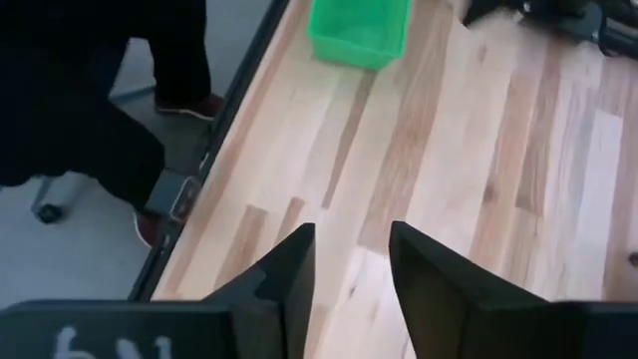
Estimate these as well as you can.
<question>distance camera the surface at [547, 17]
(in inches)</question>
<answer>Estimated at 18.7 inches.</answer>
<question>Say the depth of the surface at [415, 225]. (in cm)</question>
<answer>That's 39.5 centimeters.</answer>
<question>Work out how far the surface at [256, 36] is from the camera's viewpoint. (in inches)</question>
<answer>The camera is 17.3 inches from the surface at [256, 36].</answer>
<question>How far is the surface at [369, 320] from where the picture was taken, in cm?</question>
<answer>Its depth is about 36.1 centimeters.</answer>
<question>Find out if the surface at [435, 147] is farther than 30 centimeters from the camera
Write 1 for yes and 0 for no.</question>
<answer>1</answer>
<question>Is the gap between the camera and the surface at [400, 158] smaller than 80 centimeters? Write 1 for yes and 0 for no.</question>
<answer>1</answer>
